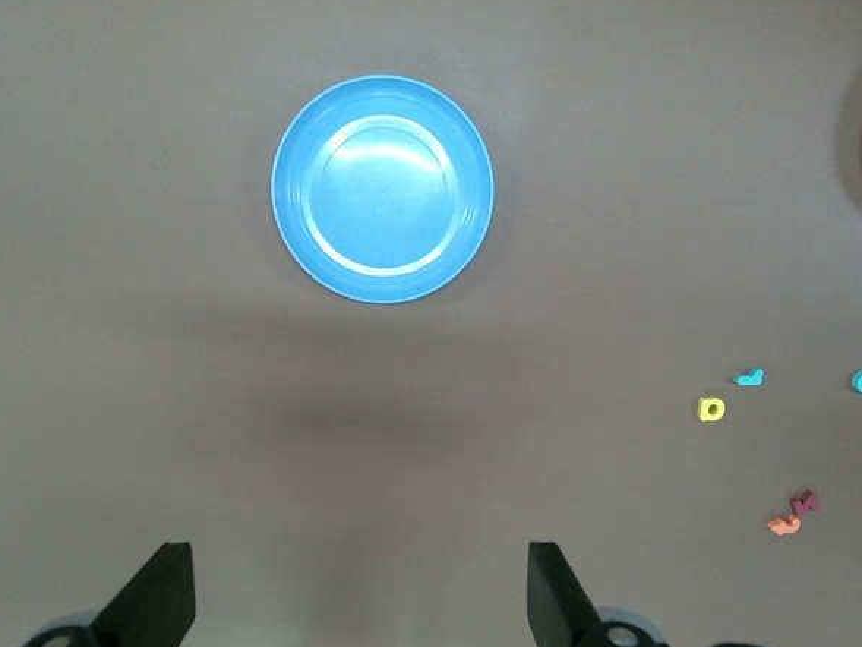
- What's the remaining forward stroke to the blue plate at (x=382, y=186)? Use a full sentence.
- Moving straight along its axis, the tool tip reaches the level of the blue plate after 373 millimeters.
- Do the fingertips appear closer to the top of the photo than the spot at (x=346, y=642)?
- Yes.
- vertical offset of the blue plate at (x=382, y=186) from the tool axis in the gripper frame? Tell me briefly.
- It's 171 millimeters up.
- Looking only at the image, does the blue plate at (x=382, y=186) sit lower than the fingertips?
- No.
